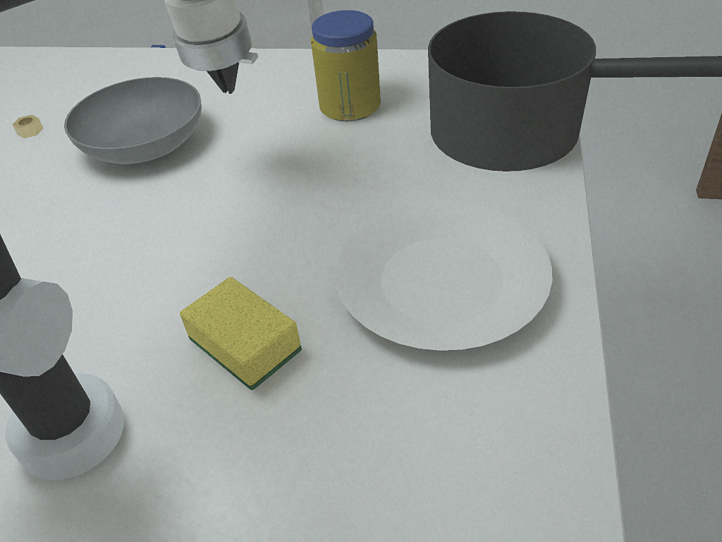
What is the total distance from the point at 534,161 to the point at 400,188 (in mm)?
167

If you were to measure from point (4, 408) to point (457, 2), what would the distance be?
2784 millimetres

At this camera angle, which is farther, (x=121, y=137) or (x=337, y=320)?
(x=121, y=137)

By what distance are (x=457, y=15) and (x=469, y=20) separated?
7.016ft

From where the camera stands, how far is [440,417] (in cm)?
59.2

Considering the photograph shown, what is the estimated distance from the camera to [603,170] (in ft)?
6.705

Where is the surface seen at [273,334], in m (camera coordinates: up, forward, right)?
(-0.058, 0.621, -0.080)

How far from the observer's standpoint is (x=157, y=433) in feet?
1.972

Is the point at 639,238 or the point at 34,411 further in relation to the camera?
the point at 639,238

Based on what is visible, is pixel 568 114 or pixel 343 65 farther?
pixel 343 65

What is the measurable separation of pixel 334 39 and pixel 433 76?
141 mm

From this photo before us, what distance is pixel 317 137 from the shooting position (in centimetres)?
92.3

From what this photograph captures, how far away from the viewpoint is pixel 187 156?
2.999 feet

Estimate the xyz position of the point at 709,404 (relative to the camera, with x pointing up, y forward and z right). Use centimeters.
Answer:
(-28.1, 144.0, 73.8)

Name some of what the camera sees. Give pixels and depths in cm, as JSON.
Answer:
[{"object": "bowl", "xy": [135, 119], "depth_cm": 97.6}, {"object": "sponge", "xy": [242, 332], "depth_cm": 62.6}]

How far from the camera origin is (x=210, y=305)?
0.653 meters

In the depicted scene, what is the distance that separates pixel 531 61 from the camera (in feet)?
3.049

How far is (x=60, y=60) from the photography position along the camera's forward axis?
1.153 m
